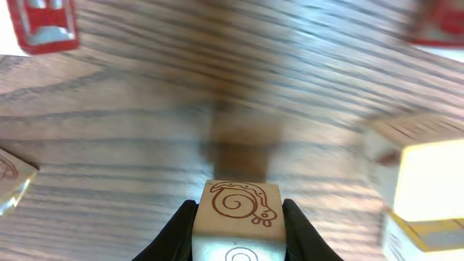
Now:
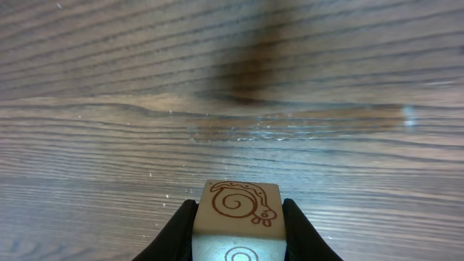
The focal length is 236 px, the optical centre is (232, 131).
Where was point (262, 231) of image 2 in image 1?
moved
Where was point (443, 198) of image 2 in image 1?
out of view
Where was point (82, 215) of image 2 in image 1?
out of view
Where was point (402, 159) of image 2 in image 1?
out of view
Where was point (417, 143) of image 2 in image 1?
out of view
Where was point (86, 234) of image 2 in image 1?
out of view
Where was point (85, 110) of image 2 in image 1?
out of view
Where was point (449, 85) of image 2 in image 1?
out of view
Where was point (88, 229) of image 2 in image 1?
out of view
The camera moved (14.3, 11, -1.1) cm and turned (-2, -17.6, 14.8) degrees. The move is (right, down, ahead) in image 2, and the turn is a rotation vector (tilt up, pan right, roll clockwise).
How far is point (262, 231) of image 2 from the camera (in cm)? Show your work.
In image 1: it moved, so can't triangulate
Estimated depth ≈ 7.4 cm
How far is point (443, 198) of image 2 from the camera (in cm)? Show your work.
In image 1: out of view, so can't triangulate
Estimated depth ≈ 14.6 cm
